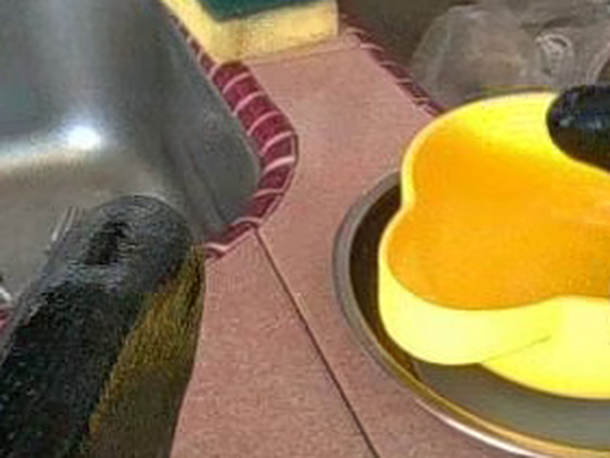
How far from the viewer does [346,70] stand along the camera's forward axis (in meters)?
0.419

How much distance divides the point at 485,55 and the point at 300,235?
33.0 centimetres

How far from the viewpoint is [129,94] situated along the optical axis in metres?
0.565

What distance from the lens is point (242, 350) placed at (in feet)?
0.912

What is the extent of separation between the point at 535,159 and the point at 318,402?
0.344 ft

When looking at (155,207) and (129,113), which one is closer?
(155,207)

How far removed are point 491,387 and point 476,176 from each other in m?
0.073

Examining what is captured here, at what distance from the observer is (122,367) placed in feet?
0.241

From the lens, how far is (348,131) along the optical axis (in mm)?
376

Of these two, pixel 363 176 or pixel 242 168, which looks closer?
pixel 363 176

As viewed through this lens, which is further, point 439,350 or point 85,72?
point 85,72

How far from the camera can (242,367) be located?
0.272 m

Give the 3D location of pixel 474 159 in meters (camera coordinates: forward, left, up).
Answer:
(0.279, -0.055, 0.023)

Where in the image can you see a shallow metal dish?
[517, 417]

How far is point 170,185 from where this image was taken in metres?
0.552

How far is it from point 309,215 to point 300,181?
23 millimetres

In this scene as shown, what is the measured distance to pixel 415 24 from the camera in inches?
24.79

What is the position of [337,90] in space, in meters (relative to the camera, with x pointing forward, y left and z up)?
(0.404, -0.015, 0.065)
